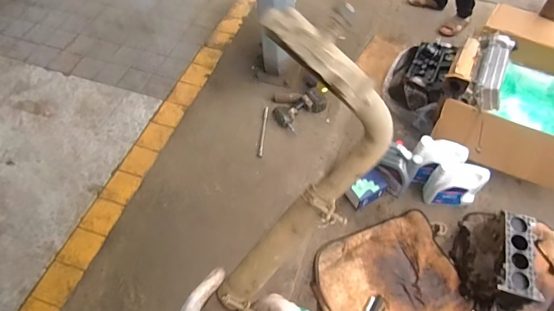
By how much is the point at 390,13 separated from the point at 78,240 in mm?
2166

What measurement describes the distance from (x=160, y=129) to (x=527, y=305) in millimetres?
1828

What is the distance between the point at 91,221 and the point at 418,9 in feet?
7.46

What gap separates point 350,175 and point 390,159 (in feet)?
3.98

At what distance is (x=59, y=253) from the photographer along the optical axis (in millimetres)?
1665

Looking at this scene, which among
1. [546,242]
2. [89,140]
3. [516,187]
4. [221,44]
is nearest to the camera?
[546,242]

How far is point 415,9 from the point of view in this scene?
2.38 metres

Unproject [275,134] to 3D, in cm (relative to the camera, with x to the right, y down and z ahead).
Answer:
(-0.4, -10.9, 188.1)

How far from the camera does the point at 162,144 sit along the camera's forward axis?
1893 mm

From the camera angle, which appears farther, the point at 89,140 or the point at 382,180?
the point at 89,140

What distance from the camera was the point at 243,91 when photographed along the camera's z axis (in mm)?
2065

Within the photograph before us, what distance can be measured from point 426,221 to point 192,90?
4.644ft

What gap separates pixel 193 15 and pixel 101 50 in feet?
1.90

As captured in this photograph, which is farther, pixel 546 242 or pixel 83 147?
pixel 83 147

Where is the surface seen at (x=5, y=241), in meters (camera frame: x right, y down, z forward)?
(-1.162, 0.372, 1.692)

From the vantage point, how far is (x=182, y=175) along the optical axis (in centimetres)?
177.5

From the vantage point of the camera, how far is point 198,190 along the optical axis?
1.72 meters

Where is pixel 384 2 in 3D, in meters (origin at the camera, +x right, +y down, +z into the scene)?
(0.725, -1.029, 2.418)

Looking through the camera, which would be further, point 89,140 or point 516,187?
point 89,140

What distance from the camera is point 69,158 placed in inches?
74.70

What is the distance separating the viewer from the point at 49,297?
157.0cm

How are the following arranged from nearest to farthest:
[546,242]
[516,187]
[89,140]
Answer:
[546,242] < [516,187] < [89,140]

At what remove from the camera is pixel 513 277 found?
126.9 cm
